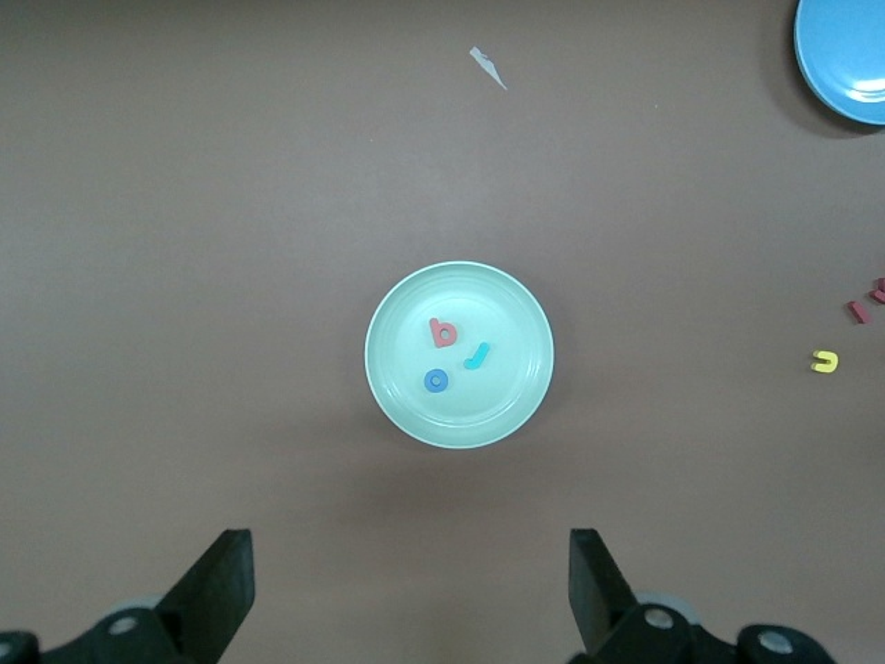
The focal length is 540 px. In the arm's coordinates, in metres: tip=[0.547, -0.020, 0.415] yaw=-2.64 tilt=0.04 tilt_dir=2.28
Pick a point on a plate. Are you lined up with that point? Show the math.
Plate: pixel (459, 339)
Spot straight below the gripper: (434, 345)
Gap right in the image ≈ 0.028 m
Gap up in the image ≈ 0.006 m
Image right, in the arm's axes = (cos(yaw), sin(yaw)) = (cos(-2.64), sin(-2.64)) = (-0.877, -0.481)
Image up, in the arm's axes = (-sin(yaw), cos(yaw)) = (0.481, -0.877)
Move = gap right × image right + gap up × image up = 0.028 × (-0.877, -0.481) + 0.006 × (0.481, -0.877) = (-0.022, -0.019) m
Goal = tip + move = (0.547, -0.020) + (-0.022, -0.019) = (0.525, -0.039) m
Distance to move = √((-0.022)² + (-0.019)²) = 0.029 m
Lined up (within 0.02 m)? 0.029 ≥ 0.02, so no
